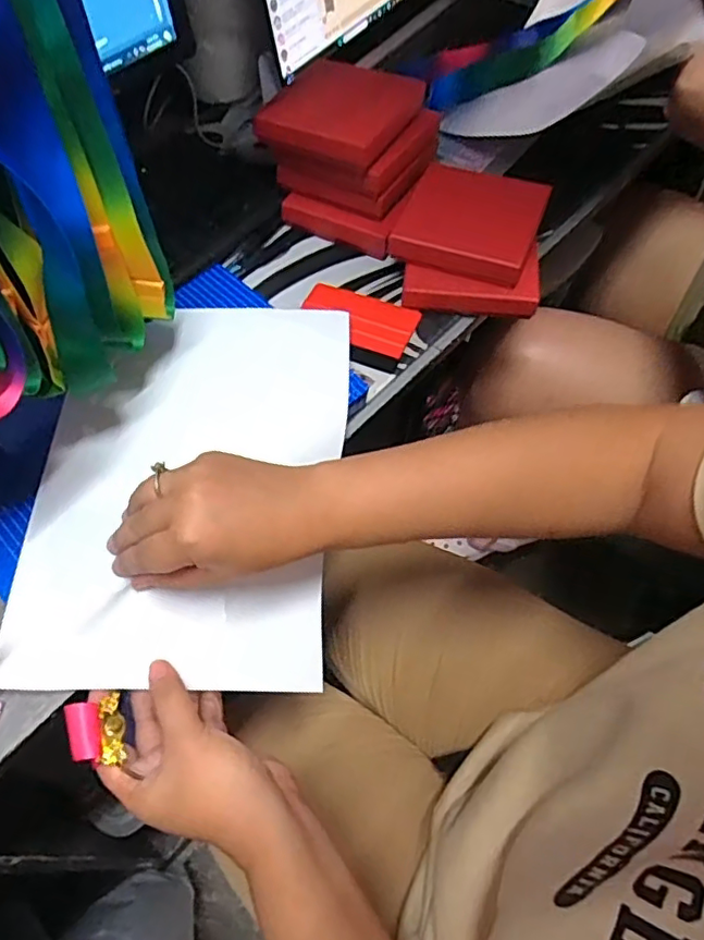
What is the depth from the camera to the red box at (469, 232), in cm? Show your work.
Edge pixels: (398, 208), (535, 240)
Actual size parallel to the image plane ≈ 11.8 cm
Apparent size = √((535 - 398)² + (240 - 208)²) = 141 px
Focal length ≈ 620 px
Depth = focal length · actual size / apparent size = 620 · 11.8 / 141 = 51.9 cm
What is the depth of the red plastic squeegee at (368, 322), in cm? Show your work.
Edge pixels: (302, 303), (412, 337)
Actual size parallel to the image plane ≈ 9.7 cm
Apparent size = √((412 - 302)² + (337 - 303)²) = 115 px
Depth = focal length · actual size / apparent size = 620 · 9.7 / 115 = 52.3 cm
